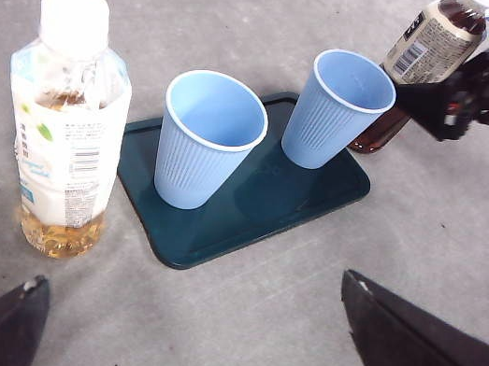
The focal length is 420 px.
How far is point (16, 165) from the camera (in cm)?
37.2
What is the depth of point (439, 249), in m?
0.452
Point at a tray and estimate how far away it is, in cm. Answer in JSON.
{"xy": [269, 196], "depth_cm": 42.3}
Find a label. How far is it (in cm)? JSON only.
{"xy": [431, 48], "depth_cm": 39.9}
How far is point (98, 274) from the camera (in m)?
0.338
